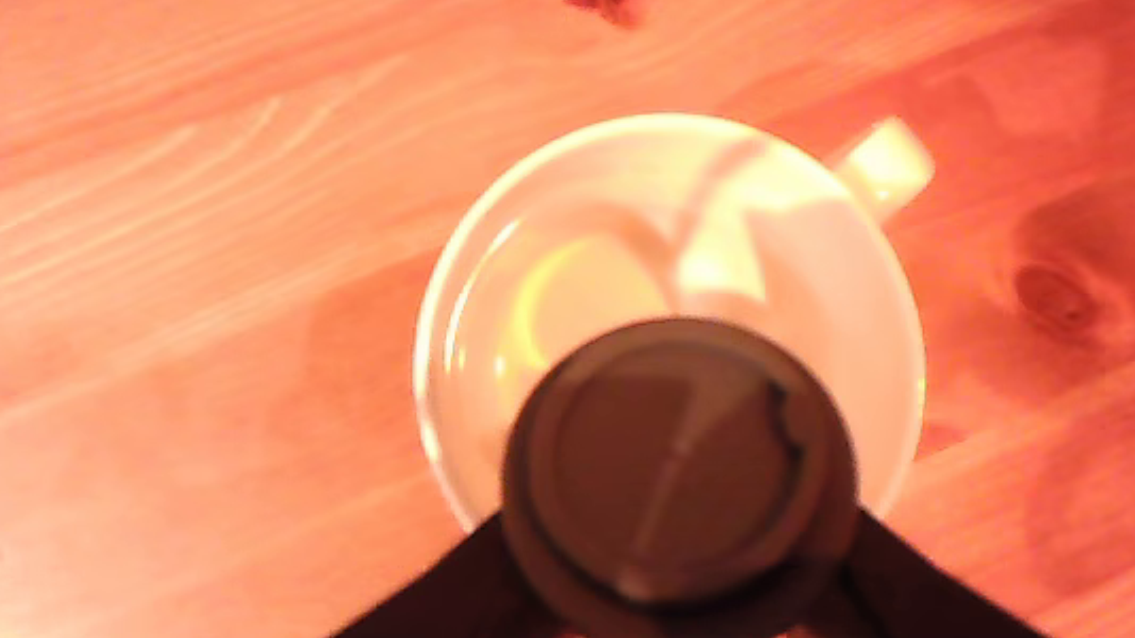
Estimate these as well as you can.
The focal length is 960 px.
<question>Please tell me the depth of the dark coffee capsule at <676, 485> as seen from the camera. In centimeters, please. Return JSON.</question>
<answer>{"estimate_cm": 9.4}</answer>
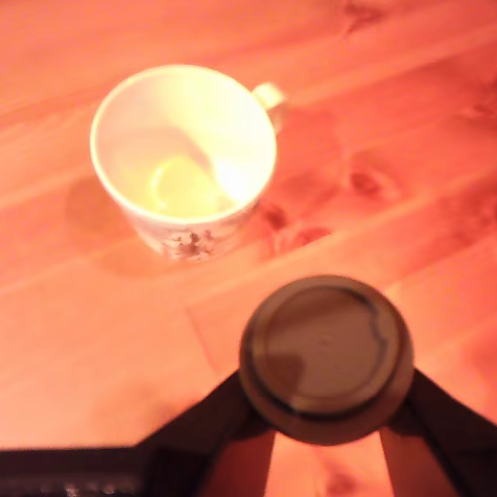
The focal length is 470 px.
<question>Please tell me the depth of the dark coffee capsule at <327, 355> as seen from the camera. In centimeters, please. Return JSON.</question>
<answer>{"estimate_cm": 9.6}</answer>
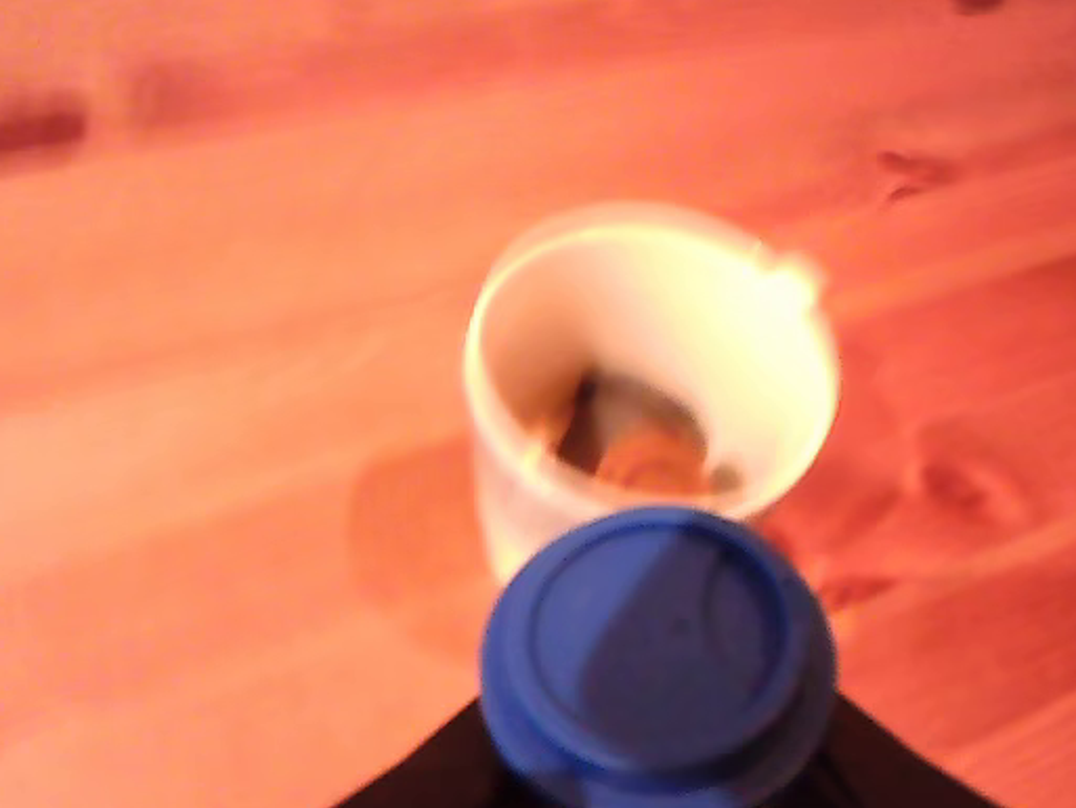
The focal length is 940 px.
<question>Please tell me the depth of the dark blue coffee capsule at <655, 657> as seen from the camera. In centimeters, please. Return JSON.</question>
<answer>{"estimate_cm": 9.4}</answer>
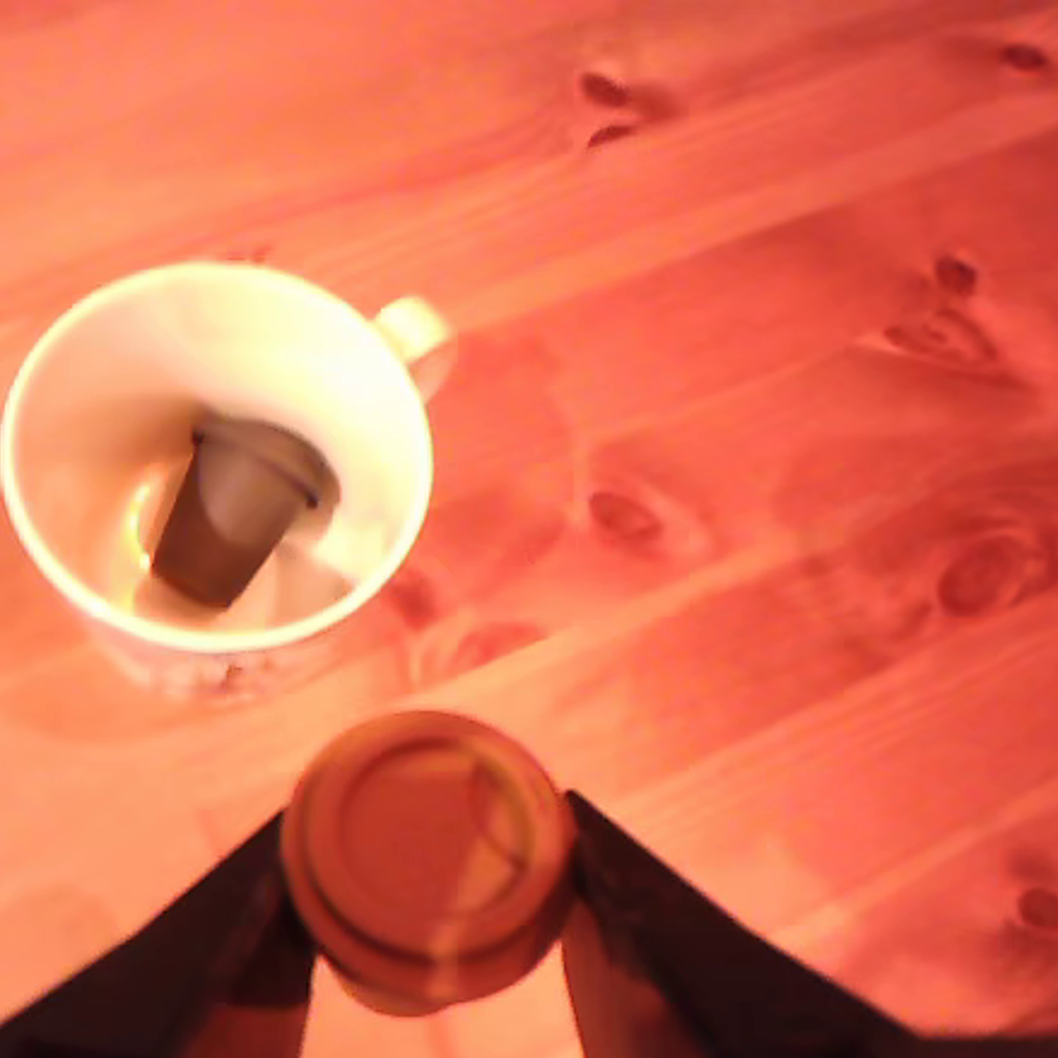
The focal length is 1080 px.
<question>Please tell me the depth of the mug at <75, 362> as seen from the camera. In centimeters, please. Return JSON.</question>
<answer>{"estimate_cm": 22.1}</answer>
